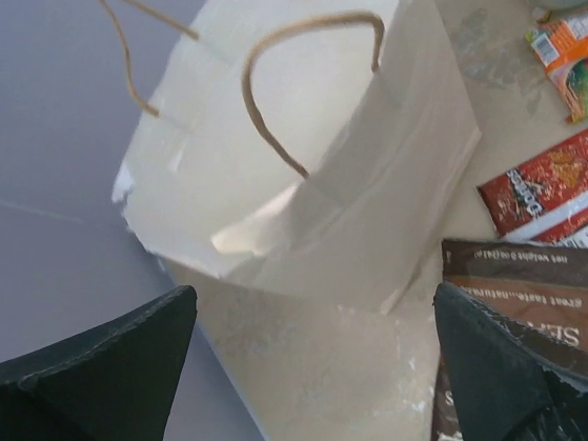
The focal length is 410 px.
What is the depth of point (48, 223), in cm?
58.7
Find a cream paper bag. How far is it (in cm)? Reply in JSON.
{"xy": [306, 188], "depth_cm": 25.0}
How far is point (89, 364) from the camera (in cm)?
8.2
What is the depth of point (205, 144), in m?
0.37
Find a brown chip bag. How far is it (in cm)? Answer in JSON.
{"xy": [549, 287], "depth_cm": 42.8}
